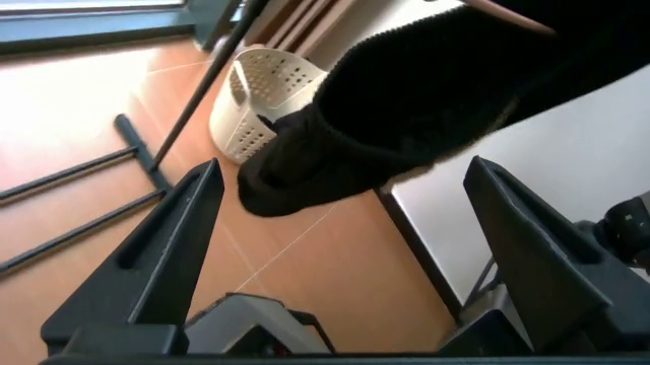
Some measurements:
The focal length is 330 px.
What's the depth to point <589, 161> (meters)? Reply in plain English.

In camera coordinates, point <589, 161> has a depth of 1.117 meters.

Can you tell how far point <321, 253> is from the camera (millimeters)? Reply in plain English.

The range from the camera to point <321, 253> is 1433 millimeters.

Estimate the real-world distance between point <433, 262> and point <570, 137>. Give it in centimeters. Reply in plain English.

Point <433, 262> and point <570, 137> sit about 84.8 centimeters from each other.

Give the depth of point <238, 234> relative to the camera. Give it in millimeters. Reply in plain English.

Seen from the camera, point <238, 234> lies at a depth of 1266 millimeters.

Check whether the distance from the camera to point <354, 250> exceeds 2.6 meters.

No.

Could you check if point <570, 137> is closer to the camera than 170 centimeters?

Yes.

